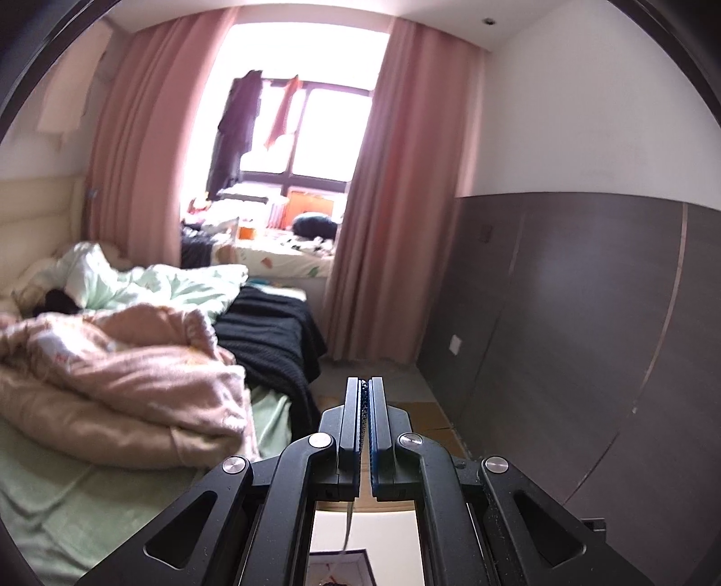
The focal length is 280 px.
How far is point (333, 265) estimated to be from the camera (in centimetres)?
148.7

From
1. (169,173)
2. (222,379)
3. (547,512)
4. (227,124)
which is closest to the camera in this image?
(547,512)

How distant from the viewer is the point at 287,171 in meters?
2.24

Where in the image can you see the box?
(338,564)

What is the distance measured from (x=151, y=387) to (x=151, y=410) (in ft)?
0.14

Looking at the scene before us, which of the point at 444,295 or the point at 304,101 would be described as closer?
the point at 444,295

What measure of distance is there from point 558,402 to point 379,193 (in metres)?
1.29

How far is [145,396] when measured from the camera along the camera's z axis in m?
0.37

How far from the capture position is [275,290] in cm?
140.6

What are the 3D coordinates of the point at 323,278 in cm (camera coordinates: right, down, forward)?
(-23.8, -21.1, 165.8)

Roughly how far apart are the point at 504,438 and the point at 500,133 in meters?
1.50

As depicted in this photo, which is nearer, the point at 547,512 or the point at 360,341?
the point at 547,512

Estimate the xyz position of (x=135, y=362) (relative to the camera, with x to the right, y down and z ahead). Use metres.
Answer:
(-0.446, 0.095, 0.405)

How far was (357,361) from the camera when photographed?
1.79 meters

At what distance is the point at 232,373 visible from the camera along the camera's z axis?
0.56m

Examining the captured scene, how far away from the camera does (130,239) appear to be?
4.217ft

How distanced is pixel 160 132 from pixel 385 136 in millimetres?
1389

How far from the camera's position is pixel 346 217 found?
1.42 meters

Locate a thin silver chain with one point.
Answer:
(348, 519)
